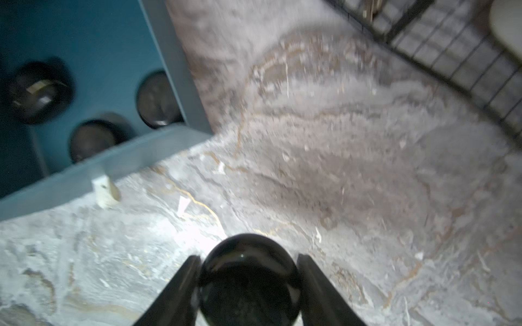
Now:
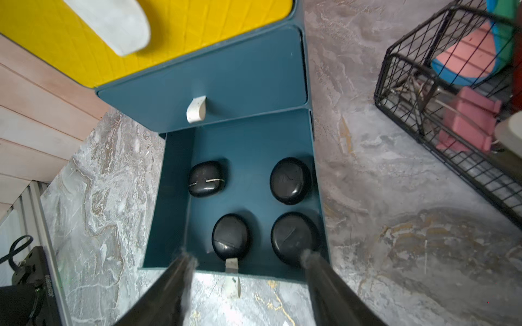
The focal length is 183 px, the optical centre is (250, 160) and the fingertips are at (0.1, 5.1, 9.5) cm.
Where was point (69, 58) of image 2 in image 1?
out of view
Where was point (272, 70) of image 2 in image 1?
out of view
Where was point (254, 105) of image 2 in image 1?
out of view
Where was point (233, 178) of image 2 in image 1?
[80, 81]
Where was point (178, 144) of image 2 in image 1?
out of view
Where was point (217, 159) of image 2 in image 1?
[43, 58]
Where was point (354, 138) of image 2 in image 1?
out of view
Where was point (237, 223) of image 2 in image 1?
[98, 130]
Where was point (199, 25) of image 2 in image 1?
out of view
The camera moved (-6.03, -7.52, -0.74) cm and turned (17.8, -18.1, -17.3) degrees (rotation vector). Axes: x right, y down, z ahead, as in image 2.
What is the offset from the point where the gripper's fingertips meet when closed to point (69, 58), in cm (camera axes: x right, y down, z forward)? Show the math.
In image 1: out of view, so can't triangulate
Depth ≈ 12.9 cm
Right of the camera ≈ -12.9 cm
Down from the camera ≈ -6.8 cm
From the fingertips = (right, down, depth) − fingertips = (-12.9, -6.8, 12.9) − (0.1, 5.1, 9.5) = (-13.0, -11.9, 3.4) cm
If I closed now, would that point be between the fingertips? no
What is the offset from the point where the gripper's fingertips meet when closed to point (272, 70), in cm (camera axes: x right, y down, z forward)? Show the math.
In image 1: out of view, so can't triangulate
Depth ≈ 12.9 cm
Right of the camera ≈ 1.6 cm
Down from the camera ≈ -6.0 cm
From the fingertips = (right, down, depth) − fingertips = (1.6, -6.0, 12.9) − (0.1, 5.1, 9.5) = (1.5, -11.1, 3.4) cm
If I closed now, would that point be between the fingertips? no
